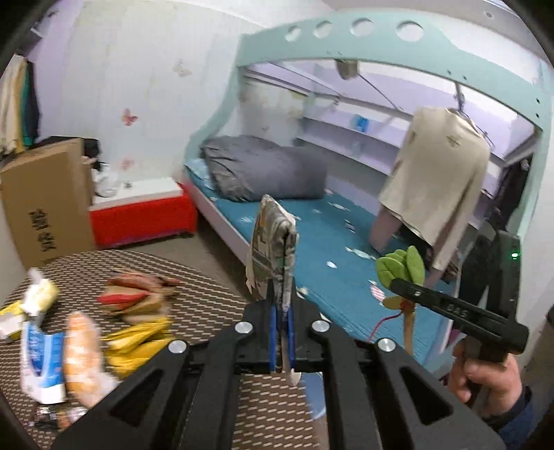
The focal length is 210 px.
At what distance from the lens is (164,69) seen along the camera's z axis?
1010 mm

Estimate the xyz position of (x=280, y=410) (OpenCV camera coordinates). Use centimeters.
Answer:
(0.2, 21.7, 19.1)

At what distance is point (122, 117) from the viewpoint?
102.6 cm

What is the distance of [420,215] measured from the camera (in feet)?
2.582

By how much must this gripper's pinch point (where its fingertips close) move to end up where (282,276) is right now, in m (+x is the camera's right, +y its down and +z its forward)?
(0.002, -0.015, -0.039)

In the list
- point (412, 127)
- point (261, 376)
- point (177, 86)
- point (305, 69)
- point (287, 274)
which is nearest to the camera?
point (287, 274)

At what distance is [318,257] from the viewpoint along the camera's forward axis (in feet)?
3.264

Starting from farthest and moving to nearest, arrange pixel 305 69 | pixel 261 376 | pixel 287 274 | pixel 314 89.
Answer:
pixel 314 89 → pixel 305 69 → pixel 261 376 → pixel 287 274

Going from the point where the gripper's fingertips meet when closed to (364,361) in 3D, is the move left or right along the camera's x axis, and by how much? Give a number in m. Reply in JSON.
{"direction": "right", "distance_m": 0.030}

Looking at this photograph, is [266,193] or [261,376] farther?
[266,193]

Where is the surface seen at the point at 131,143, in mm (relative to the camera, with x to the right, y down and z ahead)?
(-1067, -636, 1174)

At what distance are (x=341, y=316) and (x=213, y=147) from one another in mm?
1407

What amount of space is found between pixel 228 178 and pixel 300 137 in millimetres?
1233

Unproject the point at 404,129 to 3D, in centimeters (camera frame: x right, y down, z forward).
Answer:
(102.2, -82.4, 135.4)

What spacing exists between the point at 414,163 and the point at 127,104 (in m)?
1.746

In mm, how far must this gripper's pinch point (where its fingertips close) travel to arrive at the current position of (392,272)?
165

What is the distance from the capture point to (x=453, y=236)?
26.41 inches

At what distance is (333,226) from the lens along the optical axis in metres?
1.325

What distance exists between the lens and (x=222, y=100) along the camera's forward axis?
4.739ft

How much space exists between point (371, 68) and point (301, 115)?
91.2 cm

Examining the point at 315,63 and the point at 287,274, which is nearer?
the point at 287,274

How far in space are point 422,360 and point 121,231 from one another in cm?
172.1

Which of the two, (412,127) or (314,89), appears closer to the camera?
(412,127)

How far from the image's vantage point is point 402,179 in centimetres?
80.6

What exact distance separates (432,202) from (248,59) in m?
1.504

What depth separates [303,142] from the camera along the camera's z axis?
2.106 m

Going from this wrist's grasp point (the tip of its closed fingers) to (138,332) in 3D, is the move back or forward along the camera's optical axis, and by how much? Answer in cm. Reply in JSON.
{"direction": "forward", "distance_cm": 5.0}
